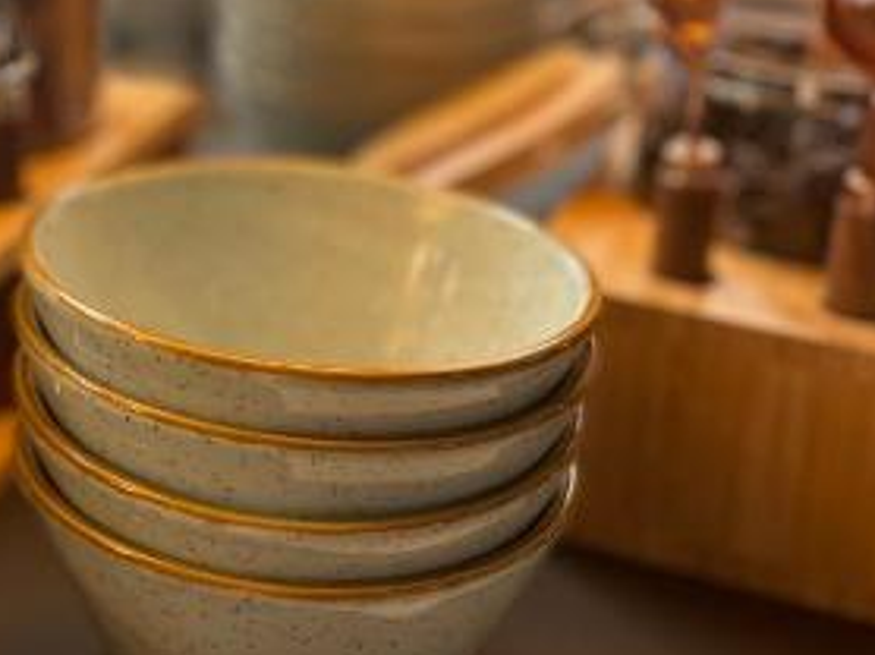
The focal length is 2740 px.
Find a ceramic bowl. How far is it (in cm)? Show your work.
Pixel: (287, 455)
Endpoints: (42, 404), (571, 436)
Apparent size = sqrt((571 - 42)^2 + (436 - 404)^2) = 530 px
Actual size: about 11.3 cm
Depth = focal length * actual size / apparent size = 2740 * 11.3 / 530 = 58.4 cm
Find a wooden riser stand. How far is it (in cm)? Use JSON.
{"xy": [807, 423], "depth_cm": 69.0}
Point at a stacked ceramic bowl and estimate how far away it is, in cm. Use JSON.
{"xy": [294, 445], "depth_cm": 57.4}
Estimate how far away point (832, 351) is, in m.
0.686
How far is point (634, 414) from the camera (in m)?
0.711
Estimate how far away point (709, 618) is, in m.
0.693
